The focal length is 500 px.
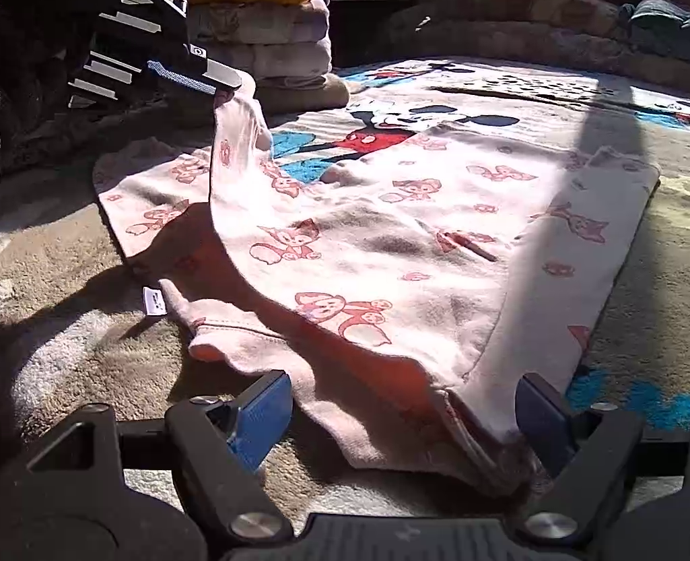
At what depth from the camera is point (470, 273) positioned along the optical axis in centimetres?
22.9

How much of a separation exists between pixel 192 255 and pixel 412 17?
1583 millimetres

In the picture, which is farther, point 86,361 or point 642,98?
point 642,98

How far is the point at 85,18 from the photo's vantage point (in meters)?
0.22

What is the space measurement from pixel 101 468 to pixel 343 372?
4.99 inches

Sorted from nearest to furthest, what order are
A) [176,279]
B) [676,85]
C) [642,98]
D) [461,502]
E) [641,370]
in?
[461,502] < [641,370] < [176,279] < [642,98] < [676,85]

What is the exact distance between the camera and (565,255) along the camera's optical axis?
0.24 metres

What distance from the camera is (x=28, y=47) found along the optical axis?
18.7 cm

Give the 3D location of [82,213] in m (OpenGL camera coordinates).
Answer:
(-0.210, 0.051, -0.359)

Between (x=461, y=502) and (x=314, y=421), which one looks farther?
(x=314, y=421)

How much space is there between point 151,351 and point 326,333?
8.3 cm

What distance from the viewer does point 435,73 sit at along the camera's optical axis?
1.01m

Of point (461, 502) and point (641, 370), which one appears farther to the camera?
point (641, 370)

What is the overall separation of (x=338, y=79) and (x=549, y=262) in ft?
1.71

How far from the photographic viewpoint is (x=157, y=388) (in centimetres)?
19.3

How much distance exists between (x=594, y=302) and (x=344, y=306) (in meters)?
0.11

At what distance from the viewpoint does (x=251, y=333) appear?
20.9 centimetres

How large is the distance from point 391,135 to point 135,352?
362mm

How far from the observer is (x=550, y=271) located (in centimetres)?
23.0

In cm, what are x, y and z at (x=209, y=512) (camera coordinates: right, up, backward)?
(-2.0, -3.3, -6.4)

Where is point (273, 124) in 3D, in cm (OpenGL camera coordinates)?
(-8.8, 18.6, -57.9)

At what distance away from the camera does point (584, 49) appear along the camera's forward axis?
3.698 feet

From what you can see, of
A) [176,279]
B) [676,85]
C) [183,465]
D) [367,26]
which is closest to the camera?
[183,465]
